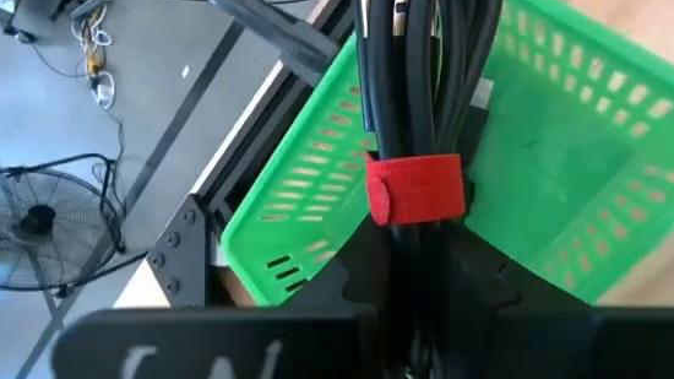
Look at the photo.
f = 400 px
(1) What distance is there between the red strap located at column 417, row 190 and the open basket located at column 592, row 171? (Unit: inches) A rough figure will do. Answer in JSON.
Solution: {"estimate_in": 4}
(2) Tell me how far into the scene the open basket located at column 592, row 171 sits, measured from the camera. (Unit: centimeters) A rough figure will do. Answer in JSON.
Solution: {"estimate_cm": 15}
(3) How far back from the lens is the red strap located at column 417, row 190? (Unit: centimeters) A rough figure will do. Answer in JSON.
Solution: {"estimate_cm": 8}
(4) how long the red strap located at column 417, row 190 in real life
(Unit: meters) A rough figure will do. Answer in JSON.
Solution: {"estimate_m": 0.02}
